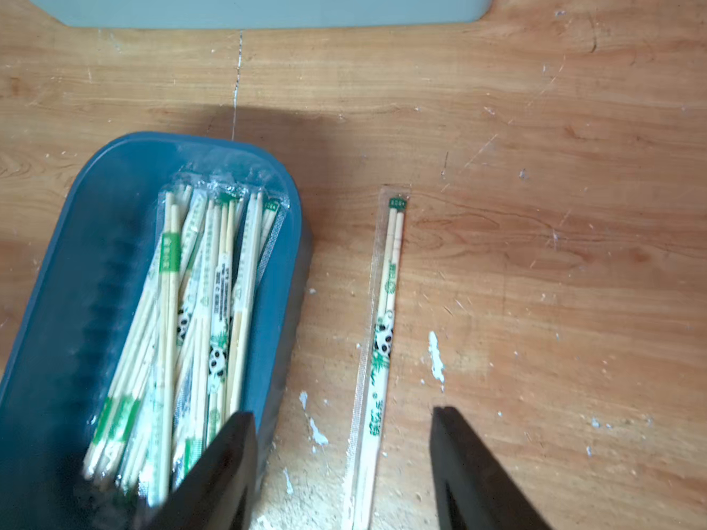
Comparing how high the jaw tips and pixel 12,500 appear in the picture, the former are higher.
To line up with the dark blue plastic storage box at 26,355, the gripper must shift left.
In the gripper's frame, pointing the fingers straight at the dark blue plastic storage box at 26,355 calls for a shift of 20.1 cm left and 8.2 cm down.
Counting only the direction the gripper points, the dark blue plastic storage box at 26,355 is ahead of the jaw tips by 10.3 cm.
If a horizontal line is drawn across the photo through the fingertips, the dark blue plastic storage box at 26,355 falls above it.
